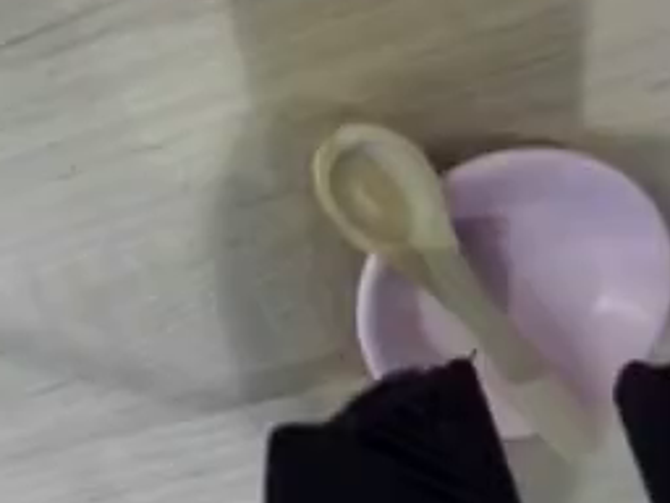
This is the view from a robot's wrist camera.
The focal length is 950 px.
### What is the true 3D distance from the point at (22, 409) to the point at (174, 9)?
A. 0.268 meters
B. 0.171 meters
C. 0.110 meters
D. 0.070 meters
C. 0.110 meters

### What's the depth to the point at (174, 9)?
A. 0.099 meters
B. 0.207 meters
B. 0.207 meters

### What's the camera depth reading for the point at (548, 129)?
A. 0.228 meters
B. 1.065 meters
C. 0.493 meters
A. 0.228 meters

### Estimate the camera's range to the point at (291, 103).
A. 0.121 meters
B. 0.219 meters
B. 0.219 meters

